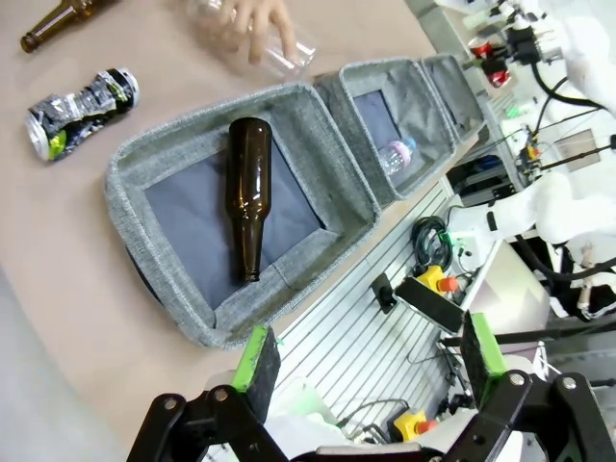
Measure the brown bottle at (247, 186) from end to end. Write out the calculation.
Physical size ≈ 19.6 cm
Edge pixels: (245, 281), (250, 118)
Size in pixels = √((250 - 245)² + (281 - 118)²) = 163 px
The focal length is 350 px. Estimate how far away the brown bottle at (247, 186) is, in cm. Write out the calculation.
Distance from the camera = focal length × physical size / size in pixels = 350 × 19.6 / 163 = 42.1 cm
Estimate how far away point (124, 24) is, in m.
0.365
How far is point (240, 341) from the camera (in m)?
0.316
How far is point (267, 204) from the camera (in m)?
0.408
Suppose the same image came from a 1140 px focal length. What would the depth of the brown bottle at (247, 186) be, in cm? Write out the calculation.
Distance from the camera = focal length × physical size / size in pixels = 1140 × 19.6 / 163 = 137.1 cm
